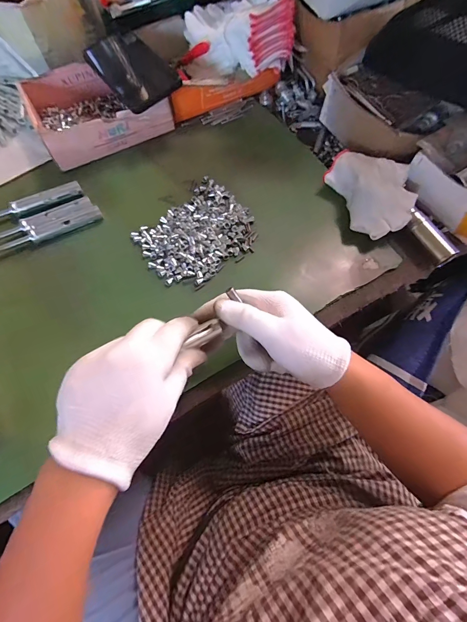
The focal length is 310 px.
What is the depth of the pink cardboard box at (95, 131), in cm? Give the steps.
Edges: (45, 146), (169, 100)
True span ≈ 18.9 cm
Span in pixels = √((169 - 45)² + (146 - 100)²) = 132 px
Depth = focal length × true span / span in pixels = 310 × 18.9 / 132 = 44.4 cm
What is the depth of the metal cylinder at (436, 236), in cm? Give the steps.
Edges: (412, 209), (453, 258)
True span ≈ 7.9 cm
Span in pixels = √((453 - 412)² + (258 - 209)²) = 64 px
Depth = focal length × true span / span in pixels = 310 × 7.9 / 64 = 38.3 cm
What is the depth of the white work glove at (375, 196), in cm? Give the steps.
Edges: (323, 176), (408, 176)
True span ≈ 10.6 cm
Span in pixels = 408 - 323 = 85 px
Depth = focal length × true span / span in pixels = 310 × 10.6 / 85 = 38.7 cm
